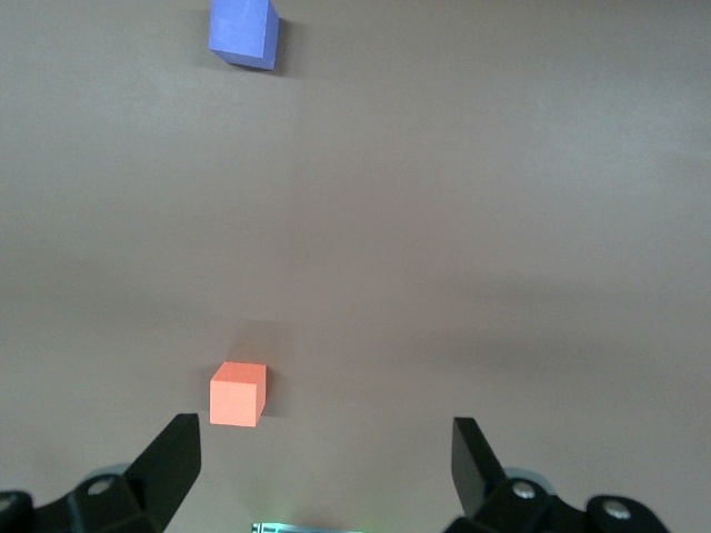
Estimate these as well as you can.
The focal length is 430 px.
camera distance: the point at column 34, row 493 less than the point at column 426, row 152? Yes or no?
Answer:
No.
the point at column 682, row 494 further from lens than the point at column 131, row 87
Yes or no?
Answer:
Yes.
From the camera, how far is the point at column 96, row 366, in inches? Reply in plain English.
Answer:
The z-distance from the camera to the point at column 96, row 366 is 24 in.
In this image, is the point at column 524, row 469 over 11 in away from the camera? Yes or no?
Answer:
Yes.
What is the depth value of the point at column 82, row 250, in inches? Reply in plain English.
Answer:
The camera is separated from the point at column 82, row 250 by 23 in.
